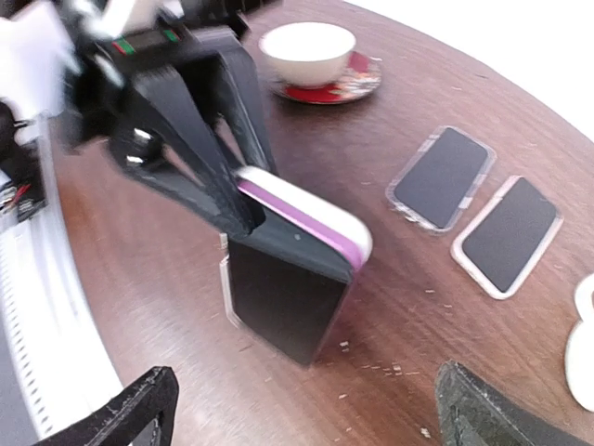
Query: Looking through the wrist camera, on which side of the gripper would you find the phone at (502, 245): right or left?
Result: Right.
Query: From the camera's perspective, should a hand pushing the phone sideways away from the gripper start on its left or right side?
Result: Left.
